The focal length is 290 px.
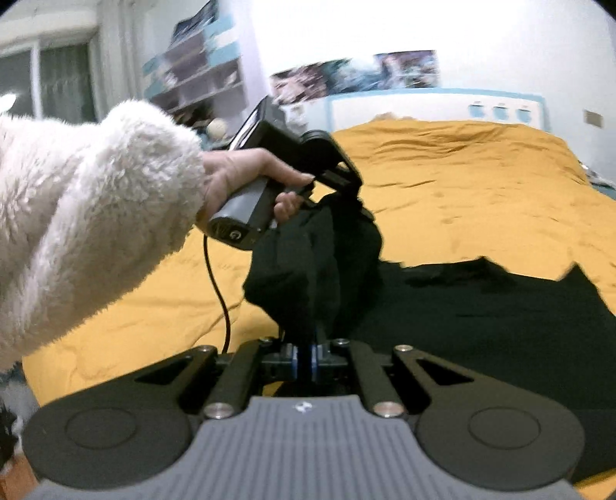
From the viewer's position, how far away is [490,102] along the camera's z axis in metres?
1.388

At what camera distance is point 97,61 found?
1806 mm

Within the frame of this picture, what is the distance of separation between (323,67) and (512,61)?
4.574ft

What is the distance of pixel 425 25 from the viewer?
1.339 meters

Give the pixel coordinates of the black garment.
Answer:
(481,304)

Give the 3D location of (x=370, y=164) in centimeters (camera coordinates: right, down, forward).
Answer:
(31.3, -47.9, 138.6)

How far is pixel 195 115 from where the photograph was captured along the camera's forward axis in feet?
8.454

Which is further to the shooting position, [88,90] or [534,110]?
[88,90]

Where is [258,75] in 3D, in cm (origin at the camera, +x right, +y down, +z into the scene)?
(-41.3, -151.8, 202.0)

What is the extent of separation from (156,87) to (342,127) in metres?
1.957

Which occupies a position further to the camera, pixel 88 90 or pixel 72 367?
pixel 88 90

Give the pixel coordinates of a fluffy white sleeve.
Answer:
(96, 215)

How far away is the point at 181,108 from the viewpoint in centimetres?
249.4

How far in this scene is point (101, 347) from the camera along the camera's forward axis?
33.7 cm

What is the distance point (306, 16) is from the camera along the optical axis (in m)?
1.668

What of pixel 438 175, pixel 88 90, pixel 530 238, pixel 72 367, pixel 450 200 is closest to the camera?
pixel 72 367

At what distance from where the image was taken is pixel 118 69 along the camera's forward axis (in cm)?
195.3

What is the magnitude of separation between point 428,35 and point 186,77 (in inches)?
80.41

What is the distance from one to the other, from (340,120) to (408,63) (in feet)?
2.240
